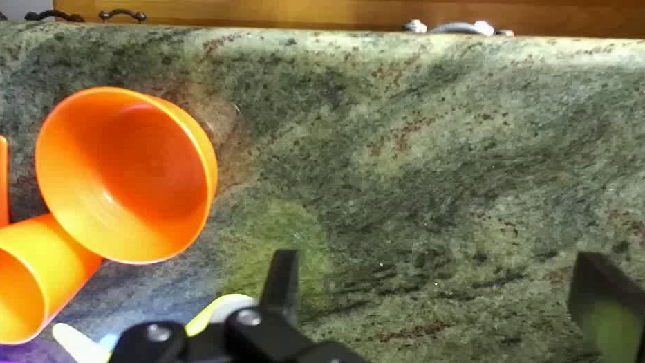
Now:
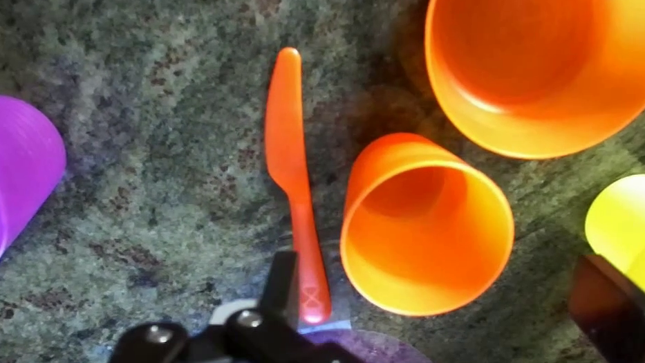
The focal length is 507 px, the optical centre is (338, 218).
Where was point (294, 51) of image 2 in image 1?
[3, 137]
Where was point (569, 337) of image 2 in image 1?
out of view
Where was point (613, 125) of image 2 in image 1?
[166, 253]
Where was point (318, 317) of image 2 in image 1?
hidden
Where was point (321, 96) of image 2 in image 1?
[23, 172]
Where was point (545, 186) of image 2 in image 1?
[180, 282]
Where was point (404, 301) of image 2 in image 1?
out of view
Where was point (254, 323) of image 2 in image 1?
on the gripper
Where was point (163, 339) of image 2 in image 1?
on the gripper
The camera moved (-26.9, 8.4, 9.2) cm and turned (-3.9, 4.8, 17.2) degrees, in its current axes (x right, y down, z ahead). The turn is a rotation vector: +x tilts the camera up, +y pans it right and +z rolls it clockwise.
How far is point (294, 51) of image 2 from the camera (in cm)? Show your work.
Match in image 1: (3, 137)
Lens distortion: small
Corrected for the turn = (3, 137) rotated by (3.9, -4.8, -17.2) degrees = (-79, 213)
Shift in x = -79 - 294 = -373 px
Pixels from centre = -79 - 338 = -417 px
Depth = (focal length × move right - pixels from centre × move ahead) / shift = (507 × (-26.9) - (-417) × 9.2) / (-373) = (-13638.3 - (-3836.4)) / (-373) = -9801.9 / (-373) = 26.3 cm
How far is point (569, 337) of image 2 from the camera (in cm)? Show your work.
Match in image 1: out of view, so can't triangulate
Estimated depth ≈ 35.9 cm
